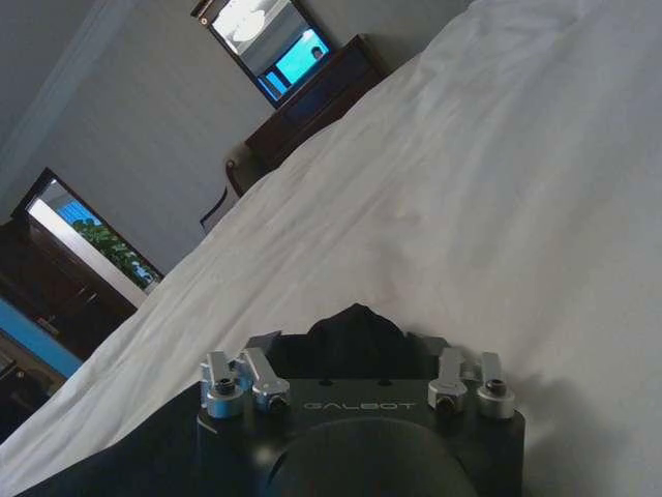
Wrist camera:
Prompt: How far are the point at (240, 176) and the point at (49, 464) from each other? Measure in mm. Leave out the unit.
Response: 2738

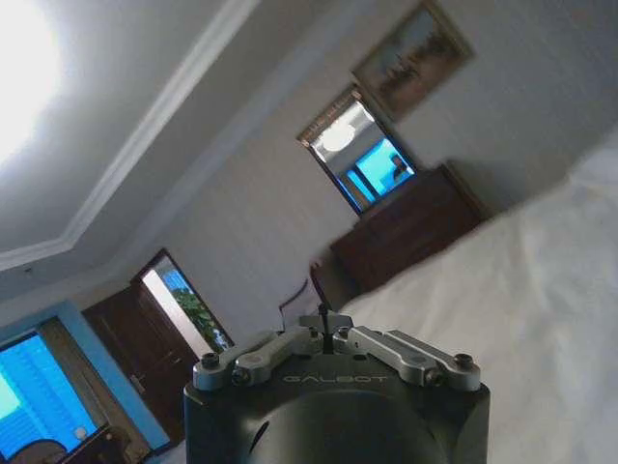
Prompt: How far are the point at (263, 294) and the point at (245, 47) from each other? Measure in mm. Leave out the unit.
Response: 2465

